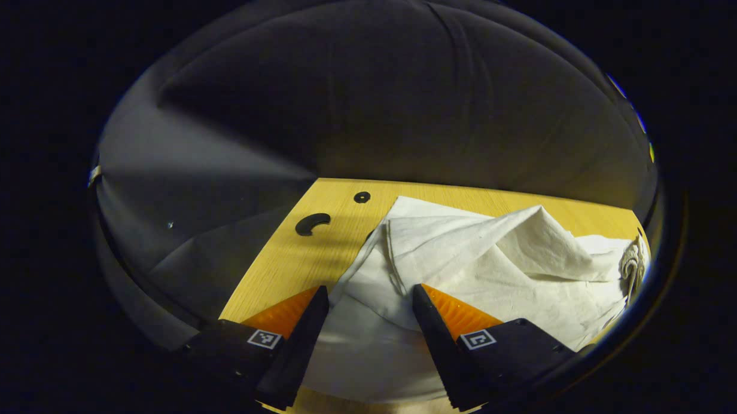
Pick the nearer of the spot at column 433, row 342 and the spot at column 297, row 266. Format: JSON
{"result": "spot at column 433, row 342"}
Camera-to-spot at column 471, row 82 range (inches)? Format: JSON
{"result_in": 4.9}
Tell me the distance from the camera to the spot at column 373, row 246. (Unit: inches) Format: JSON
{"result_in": 7.3}
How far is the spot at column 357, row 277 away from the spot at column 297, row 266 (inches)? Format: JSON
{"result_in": 2.5}
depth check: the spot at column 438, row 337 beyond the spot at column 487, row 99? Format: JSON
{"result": false}
